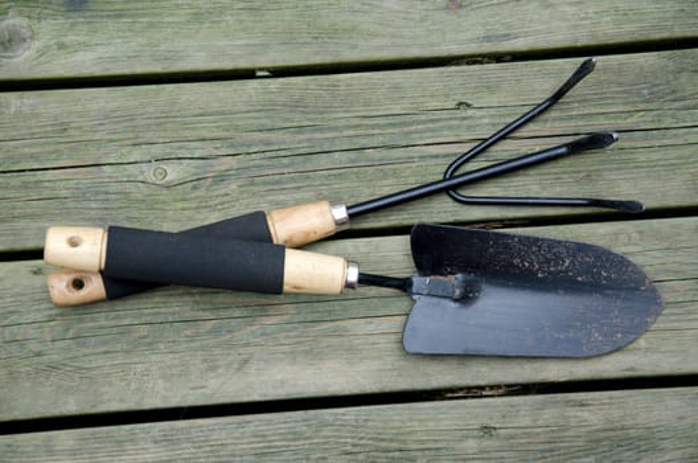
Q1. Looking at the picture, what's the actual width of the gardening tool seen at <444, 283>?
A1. 6.3 centimeters

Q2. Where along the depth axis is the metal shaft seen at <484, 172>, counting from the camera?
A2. 57.2 centimeters

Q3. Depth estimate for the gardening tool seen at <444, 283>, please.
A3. 55.4 centimeters

